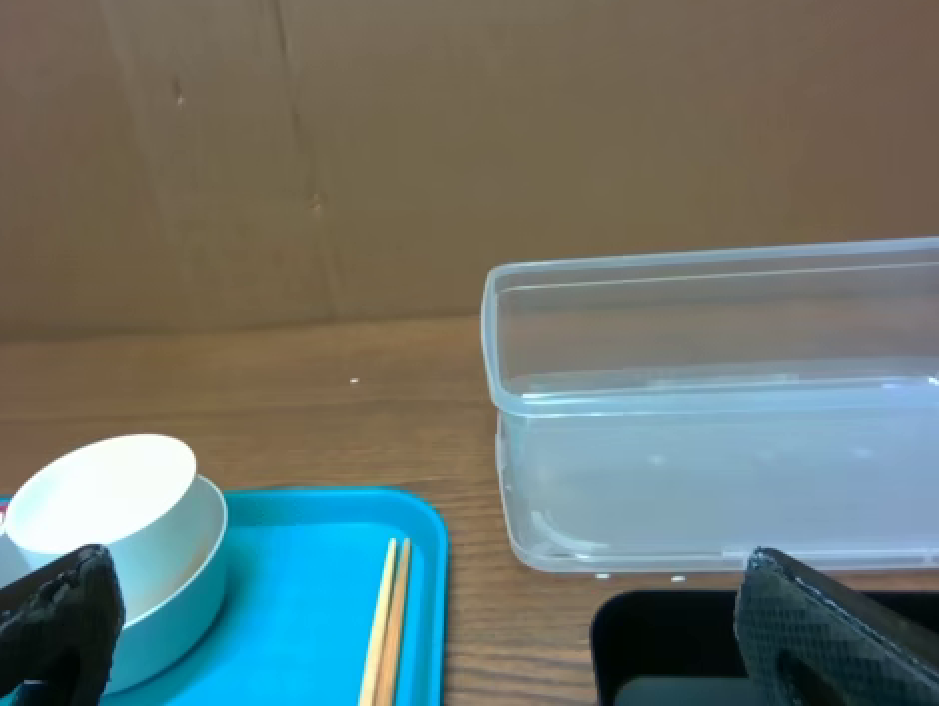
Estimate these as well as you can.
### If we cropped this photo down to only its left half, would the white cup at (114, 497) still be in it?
yes

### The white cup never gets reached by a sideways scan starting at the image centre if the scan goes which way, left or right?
right

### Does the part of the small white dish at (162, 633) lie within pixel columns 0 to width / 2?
yes

